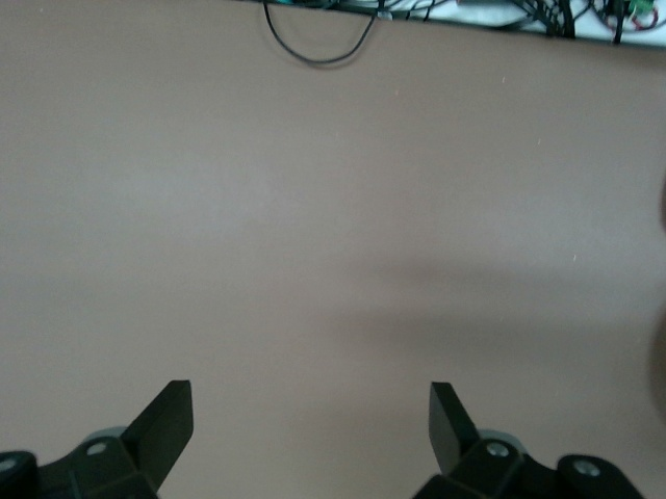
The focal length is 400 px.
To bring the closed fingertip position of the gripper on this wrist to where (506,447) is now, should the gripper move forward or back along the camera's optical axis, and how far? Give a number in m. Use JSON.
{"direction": "back", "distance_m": 0.060}

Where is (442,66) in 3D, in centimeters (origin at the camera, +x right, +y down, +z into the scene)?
(15.5, -27.3, 58.2)

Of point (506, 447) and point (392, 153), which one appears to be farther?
point (392, 153)

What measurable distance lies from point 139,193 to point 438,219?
0.44 metres

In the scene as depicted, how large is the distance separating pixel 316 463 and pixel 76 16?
74.6 centimetres

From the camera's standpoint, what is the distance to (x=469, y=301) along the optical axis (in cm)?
60.0

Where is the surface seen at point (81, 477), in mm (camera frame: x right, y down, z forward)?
(-60, 52, 94)

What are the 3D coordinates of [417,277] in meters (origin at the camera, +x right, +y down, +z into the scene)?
(0.121, 0.034, 0.597)

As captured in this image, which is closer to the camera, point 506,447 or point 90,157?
point 506,447

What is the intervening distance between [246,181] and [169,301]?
0.21m

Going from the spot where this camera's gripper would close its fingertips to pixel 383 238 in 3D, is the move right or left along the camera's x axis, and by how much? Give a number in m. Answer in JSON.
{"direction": "right", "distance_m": 0.080}

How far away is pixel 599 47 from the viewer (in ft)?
1.91

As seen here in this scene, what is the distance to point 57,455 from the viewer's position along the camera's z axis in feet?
2.00

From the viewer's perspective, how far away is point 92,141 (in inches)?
23.00

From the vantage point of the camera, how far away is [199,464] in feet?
2.01

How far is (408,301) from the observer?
1.964ft

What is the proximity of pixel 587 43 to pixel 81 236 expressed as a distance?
0.79 metres

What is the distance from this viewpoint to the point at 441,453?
0.435 ft

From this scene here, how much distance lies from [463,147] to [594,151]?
19.5cm

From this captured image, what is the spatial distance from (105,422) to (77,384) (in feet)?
0.24

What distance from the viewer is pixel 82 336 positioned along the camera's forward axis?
1.967 ft

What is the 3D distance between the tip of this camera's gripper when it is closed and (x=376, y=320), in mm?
443

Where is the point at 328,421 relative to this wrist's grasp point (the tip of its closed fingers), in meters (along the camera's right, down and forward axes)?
(-0.002, 0.192, 0.444)

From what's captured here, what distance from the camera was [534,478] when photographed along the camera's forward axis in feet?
0.33
